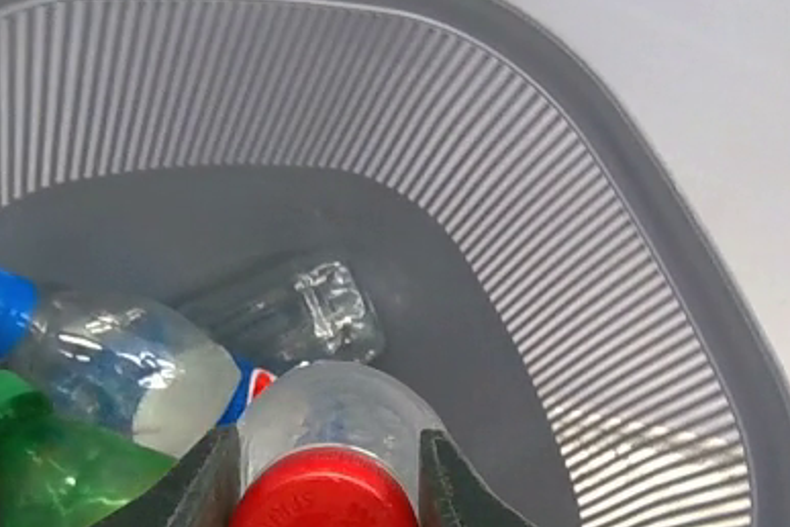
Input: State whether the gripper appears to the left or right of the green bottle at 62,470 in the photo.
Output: right
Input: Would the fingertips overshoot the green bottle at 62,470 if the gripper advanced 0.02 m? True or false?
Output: false
